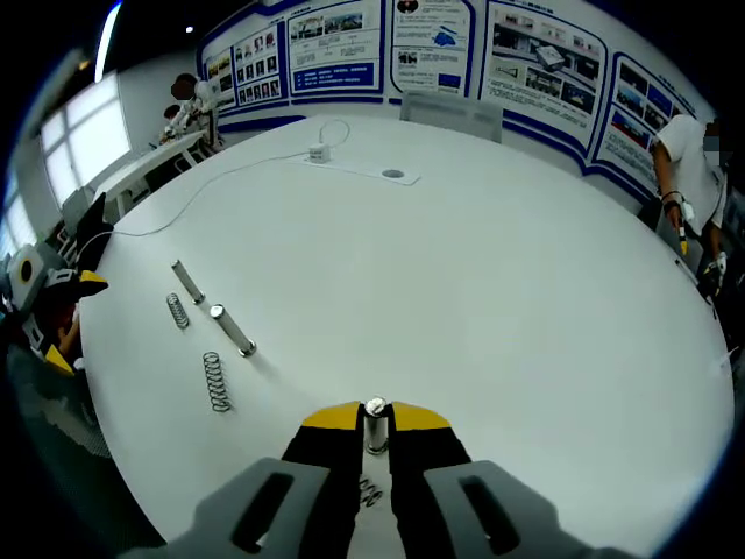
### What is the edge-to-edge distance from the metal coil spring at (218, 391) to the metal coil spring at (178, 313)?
50 mm.

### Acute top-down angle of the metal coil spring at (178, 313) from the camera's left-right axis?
37°.

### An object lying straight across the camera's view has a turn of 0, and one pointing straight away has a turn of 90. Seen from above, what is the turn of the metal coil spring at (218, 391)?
61°.

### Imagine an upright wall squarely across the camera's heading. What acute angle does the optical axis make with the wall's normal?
47°.

